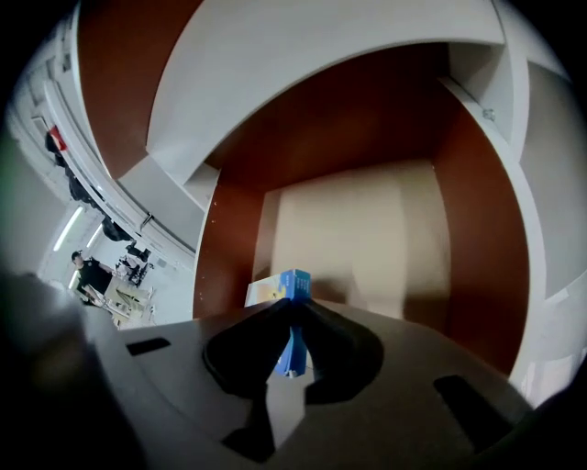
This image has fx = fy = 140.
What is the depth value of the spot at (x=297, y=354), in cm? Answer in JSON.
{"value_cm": 9.9}

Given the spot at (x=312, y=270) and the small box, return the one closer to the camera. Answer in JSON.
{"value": "small box"}

